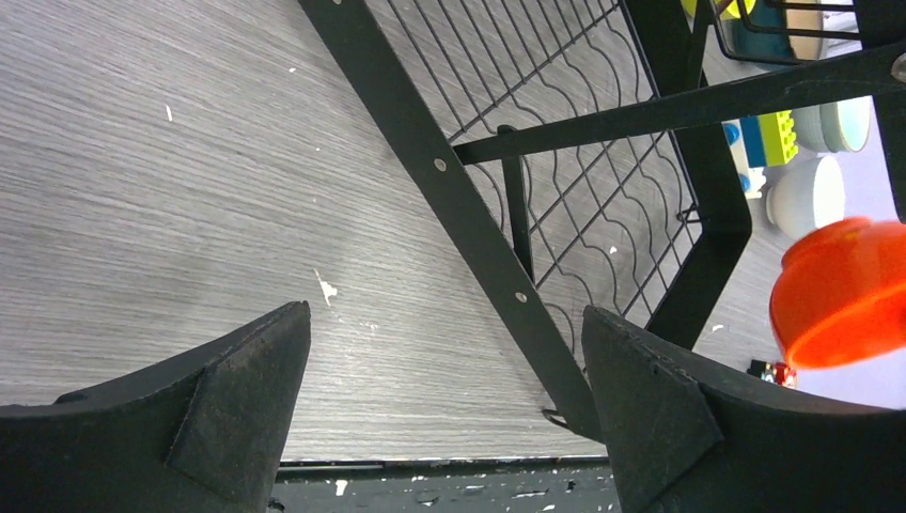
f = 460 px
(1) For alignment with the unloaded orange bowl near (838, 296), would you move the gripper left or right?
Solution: Right
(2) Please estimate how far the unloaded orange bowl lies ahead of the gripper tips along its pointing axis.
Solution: 5 cm
